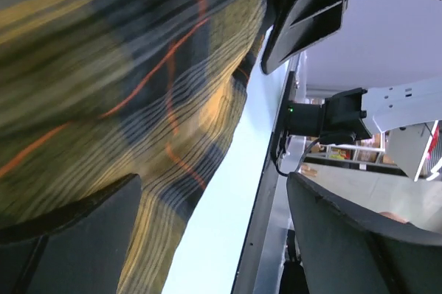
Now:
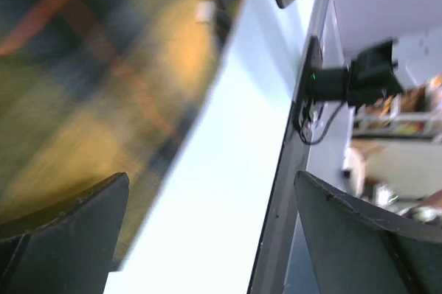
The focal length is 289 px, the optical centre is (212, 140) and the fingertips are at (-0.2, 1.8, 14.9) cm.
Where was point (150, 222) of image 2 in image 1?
[172, 267]
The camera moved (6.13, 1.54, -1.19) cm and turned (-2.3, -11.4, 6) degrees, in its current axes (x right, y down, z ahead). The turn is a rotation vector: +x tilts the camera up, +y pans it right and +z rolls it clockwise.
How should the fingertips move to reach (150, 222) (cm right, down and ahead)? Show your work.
Match in image 1: (172, 267)
Lens distortion: small
Without the rotation = (172, 267) rotated by (2.3, 11.4, -6) degrees = (242, 253)
Disparity in x = 242 − 150 = 92 px
Pixels from centre = 242 − 212 = 30 px
Depth = (focal length × move right − pixels from centre × move ahead) / disparity = (289 × 6.13 − 30 × (-1.19)) / 92 = (1771.57 − (-35.7)) / 92 = 1807.27 / 92 = 19.6 cm
Right of the camera = (x − centre x) × depth / focal length = (150 − 212) × 19.6 / 289 = -4.2 cm
Down from the camera = (y − centre y) × depth / focal length = (222 − 140) × 19.6 / 289 = 5.6 cm
Offset = (right, down, depth) − fingertips = (-4.2, 5.6, 19.6) − (-0.2, 1.8, 14.9) = (-4.0, 3.8, 4.7) cm
Between the fingers? no
